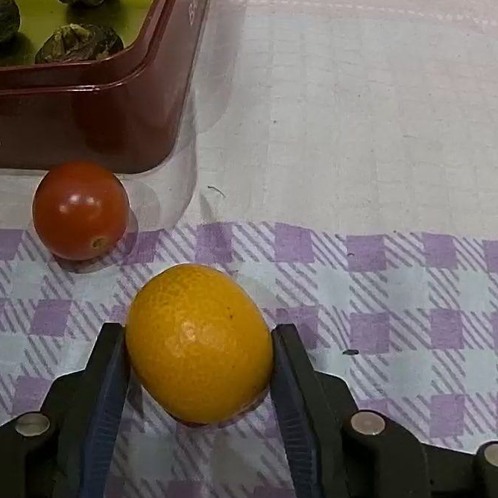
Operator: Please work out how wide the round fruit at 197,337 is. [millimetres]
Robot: ~34 mm
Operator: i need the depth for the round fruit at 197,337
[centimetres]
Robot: ~10.3 cm
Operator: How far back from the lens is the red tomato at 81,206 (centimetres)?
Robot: ~13.1 cm
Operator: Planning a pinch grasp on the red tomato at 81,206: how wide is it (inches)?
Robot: ~1.2 in
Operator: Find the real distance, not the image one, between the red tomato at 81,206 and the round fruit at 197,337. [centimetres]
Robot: ~5.4 cm
